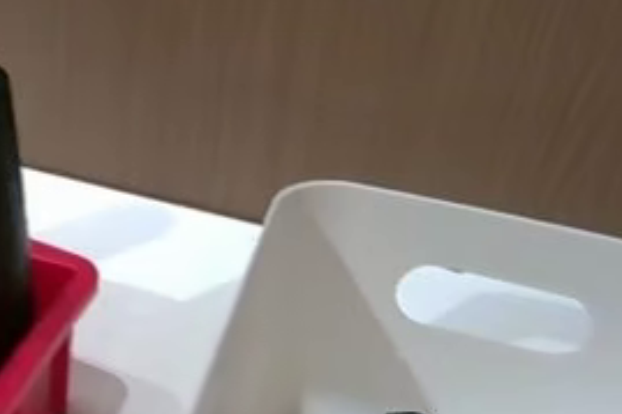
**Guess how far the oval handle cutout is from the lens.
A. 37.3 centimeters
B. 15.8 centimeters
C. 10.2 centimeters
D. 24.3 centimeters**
A

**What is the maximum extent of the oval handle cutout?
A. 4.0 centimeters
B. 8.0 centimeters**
B

